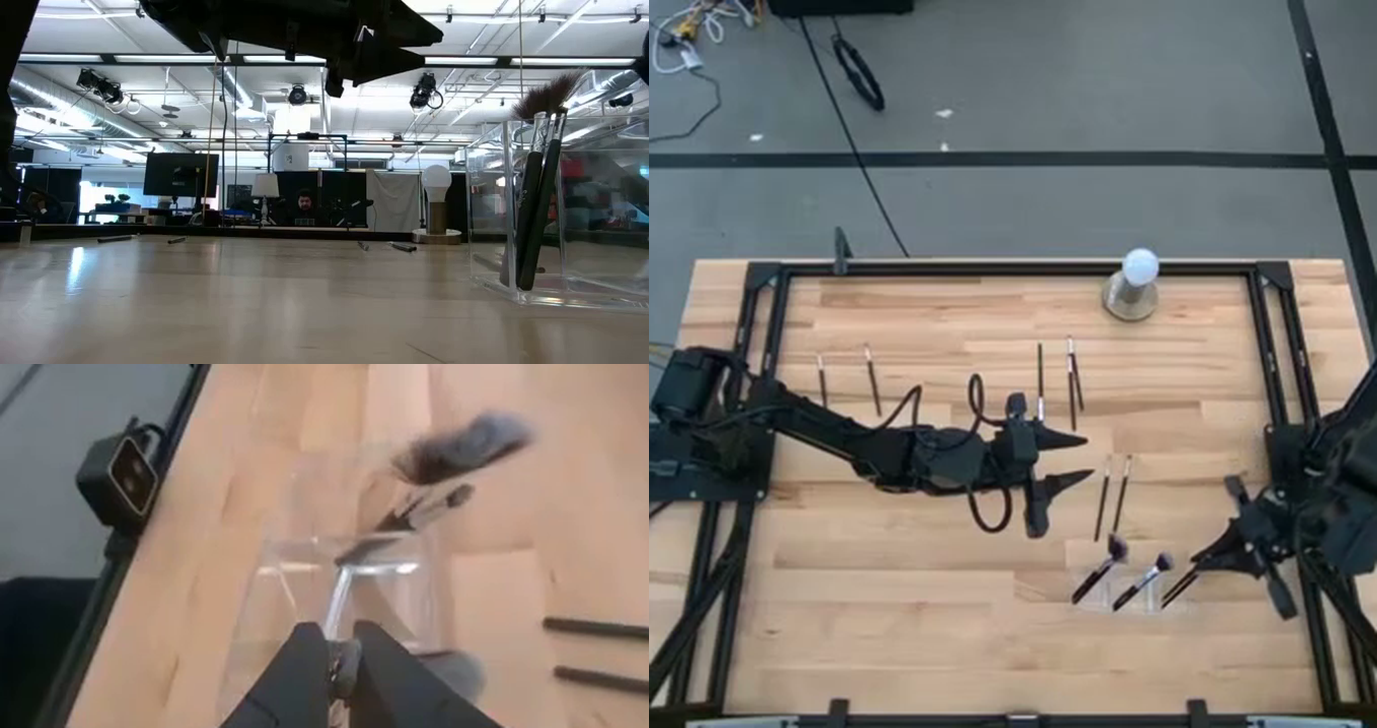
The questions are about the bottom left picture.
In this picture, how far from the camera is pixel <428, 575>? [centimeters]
31 cm

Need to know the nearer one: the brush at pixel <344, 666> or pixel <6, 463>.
the brush at pixel <344, 666>

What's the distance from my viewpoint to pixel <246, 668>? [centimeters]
30 cm

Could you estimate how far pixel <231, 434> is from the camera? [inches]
18 in

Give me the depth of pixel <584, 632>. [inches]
11 in

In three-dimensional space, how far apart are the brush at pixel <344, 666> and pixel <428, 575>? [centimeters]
23 cm

